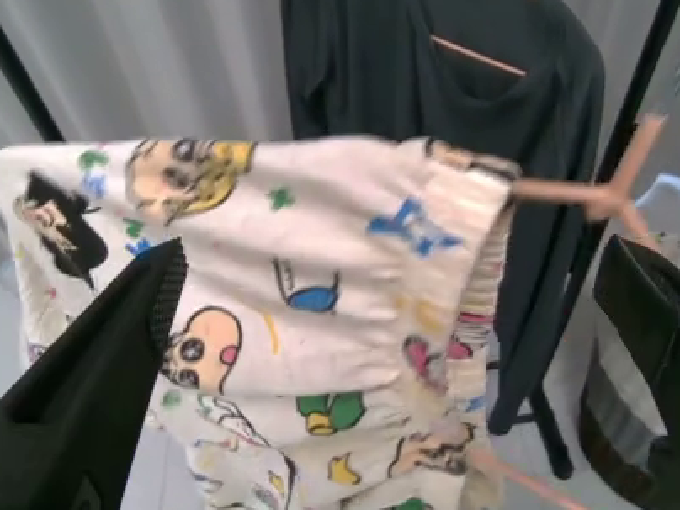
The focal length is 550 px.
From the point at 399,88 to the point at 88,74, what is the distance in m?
0.885

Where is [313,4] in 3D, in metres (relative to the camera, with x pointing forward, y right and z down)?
(0.650, -0.030, -0.295)

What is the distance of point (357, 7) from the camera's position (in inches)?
23.80

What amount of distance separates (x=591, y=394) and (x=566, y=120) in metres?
0.728

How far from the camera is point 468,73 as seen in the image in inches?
22.11

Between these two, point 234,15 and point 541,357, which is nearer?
point 541,357

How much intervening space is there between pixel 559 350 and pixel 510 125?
898mm

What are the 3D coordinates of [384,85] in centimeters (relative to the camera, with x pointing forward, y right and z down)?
(65.4, 5.5, -20.2)

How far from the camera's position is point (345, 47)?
0.661m

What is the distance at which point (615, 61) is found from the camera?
127.5 centimetres

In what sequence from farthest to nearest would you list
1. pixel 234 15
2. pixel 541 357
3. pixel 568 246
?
pixel 234 15, pixel 541 357, pixel 568 246

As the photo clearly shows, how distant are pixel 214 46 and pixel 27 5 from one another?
1.200 ft

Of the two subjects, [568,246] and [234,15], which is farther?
[234,15]

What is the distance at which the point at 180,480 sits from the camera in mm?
1185

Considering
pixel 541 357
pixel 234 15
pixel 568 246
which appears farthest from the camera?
pixel 234 15

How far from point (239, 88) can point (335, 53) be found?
660 mm

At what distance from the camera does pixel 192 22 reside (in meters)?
1.161

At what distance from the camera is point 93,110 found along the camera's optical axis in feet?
4.224

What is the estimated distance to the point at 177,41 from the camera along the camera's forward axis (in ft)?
3.900

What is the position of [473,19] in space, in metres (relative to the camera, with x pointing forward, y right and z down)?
(0.523, 0.129, -0.225)

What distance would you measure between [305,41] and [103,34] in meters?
0.686

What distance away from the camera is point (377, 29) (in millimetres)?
605
